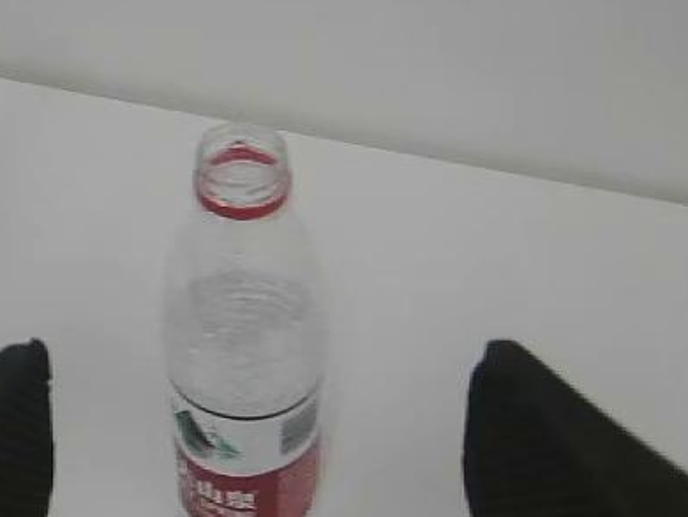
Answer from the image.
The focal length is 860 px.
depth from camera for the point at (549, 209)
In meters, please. 0.601 meters
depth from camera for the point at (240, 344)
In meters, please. 0.301 meters
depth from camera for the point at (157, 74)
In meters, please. 0.645 meters
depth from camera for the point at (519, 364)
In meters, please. 0.109 meters
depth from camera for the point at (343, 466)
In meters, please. 0.447 meters
